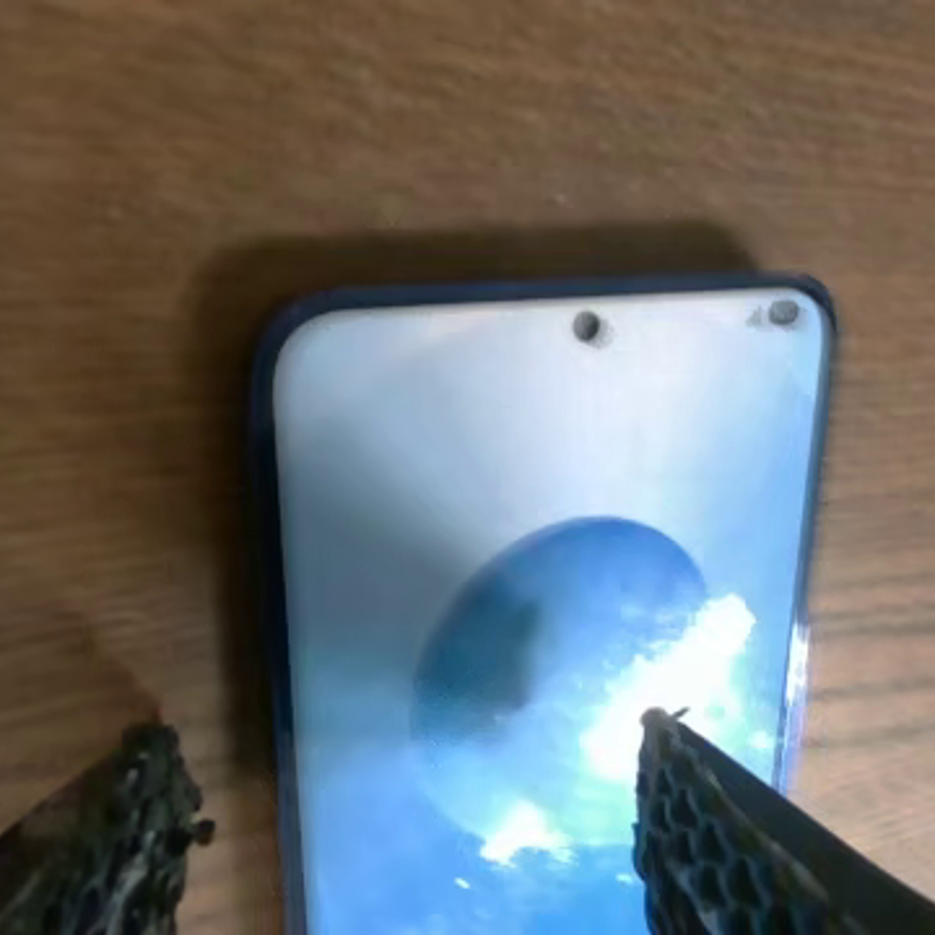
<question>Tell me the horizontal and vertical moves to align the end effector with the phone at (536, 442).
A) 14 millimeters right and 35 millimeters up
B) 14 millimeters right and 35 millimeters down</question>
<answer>A) 14 millimeters right and 35 millimeters up</answer>
